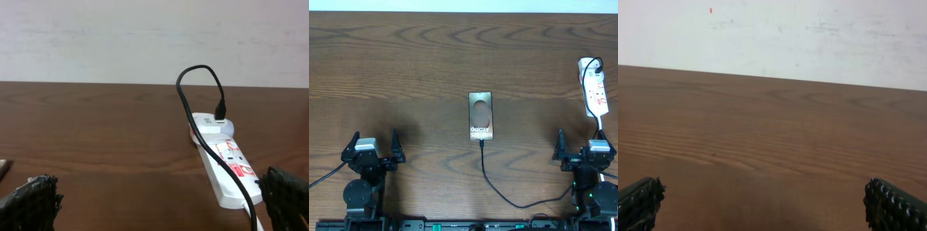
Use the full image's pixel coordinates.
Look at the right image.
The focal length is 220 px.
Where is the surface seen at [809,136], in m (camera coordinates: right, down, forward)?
(0.067, 0.037, 0.396)

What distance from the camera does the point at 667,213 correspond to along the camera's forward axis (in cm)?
25.0

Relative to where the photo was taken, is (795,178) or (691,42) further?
(691,42)

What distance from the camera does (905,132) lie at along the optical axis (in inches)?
16.89

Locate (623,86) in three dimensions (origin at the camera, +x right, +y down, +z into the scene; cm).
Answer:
(-36.1, -7.1, 50.8)

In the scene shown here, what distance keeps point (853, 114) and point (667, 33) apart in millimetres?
512

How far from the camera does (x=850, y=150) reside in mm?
372

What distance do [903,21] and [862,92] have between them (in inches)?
7.28

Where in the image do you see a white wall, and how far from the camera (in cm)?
(782, 34), 54.6 cm

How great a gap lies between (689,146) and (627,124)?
5.52 inches

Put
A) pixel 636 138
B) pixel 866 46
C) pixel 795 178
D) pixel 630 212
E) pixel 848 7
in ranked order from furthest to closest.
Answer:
pixel 866 46
pixel 848 7
pixel 636 138
pixel 795 178
pixel 630 212

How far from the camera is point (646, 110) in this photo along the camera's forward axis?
42.9cm

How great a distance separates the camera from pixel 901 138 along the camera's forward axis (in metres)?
0.411

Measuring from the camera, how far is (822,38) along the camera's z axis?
1.789ft

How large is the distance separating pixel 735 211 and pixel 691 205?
0.055 metres

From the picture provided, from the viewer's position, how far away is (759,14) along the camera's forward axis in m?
0.525

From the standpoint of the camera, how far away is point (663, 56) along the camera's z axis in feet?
1.952

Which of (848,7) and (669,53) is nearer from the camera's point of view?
(848,7)
